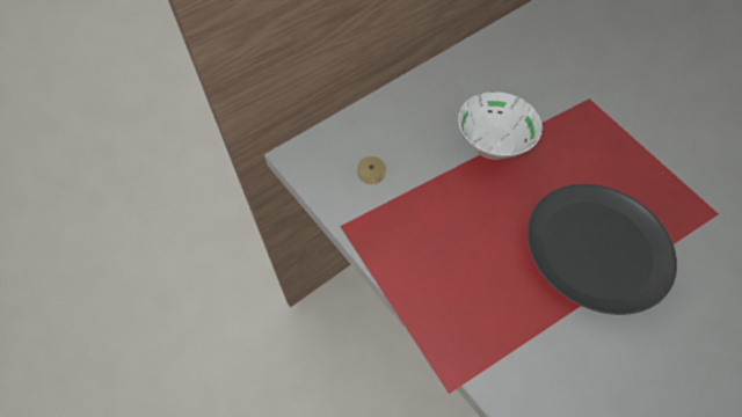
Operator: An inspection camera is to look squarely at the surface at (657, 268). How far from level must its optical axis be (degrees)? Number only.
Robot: 69
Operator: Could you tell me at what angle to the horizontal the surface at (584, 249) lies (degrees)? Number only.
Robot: 0
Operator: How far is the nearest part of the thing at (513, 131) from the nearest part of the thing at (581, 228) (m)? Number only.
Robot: 0.061
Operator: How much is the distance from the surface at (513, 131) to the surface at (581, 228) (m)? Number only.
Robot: 0.166
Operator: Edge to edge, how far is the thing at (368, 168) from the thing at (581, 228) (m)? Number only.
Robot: 0.192
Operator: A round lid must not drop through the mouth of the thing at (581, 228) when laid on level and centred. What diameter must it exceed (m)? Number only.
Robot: 0.171
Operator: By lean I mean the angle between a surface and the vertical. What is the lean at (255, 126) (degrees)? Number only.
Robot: 0
